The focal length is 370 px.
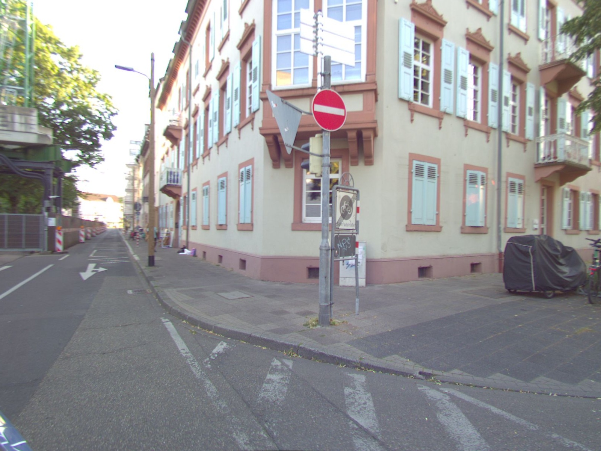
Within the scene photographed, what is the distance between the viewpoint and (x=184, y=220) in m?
21.0

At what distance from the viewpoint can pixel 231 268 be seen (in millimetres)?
11876

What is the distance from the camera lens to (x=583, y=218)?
54.0 ft

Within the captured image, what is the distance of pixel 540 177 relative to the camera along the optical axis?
13.7 meters

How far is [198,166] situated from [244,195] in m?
7.29

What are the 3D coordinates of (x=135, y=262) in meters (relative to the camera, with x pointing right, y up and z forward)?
(-7.19, -1.56, 15.98)

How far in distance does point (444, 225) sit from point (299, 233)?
4127 millimetres

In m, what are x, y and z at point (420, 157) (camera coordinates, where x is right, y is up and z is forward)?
(3.07, 1.70, 9.81)

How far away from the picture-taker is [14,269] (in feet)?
41.3

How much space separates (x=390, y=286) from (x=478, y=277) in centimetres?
360

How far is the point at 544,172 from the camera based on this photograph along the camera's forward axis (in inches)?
536

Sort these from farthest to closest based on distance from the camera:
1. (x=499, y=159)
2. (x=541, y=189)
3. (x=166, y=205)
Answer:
1. (x=166, y=205)
2. (x=541, y=189)
3. (x=499, y=159)

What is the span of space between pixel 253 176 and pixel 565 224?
13.0 metres

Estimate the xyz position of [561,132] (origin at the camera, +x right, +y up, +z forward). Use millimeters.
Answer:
(10062, 3488, 14919)

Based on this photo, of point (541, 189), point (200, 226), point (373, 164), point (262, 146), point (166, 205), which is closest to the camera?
point (373, 164)

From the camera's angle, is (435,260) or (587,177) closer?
(435,260)

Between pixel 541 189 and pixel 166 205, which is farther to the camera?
pixel 166 205

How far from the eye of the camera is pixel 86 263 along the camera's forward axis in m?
15.2

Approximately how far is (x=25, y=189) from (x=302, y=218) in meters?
45.6

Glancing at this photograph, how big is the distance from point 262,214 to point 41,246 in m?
15.9

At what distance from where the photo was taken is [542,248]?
7.82 metres

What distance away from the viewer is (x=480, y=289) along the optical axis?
8554 millimetres

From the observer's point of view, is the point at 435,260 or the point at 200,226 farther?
the point at 200,226
